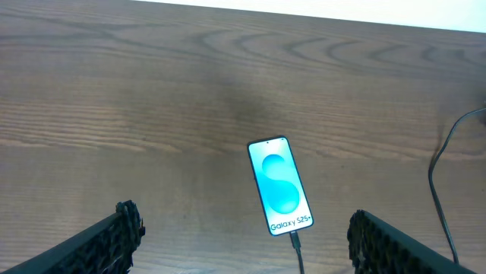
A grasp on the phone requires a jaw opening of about 7.4 cm.
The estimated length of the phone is 16.1 cm.
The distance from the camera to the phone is 42.2 cm.
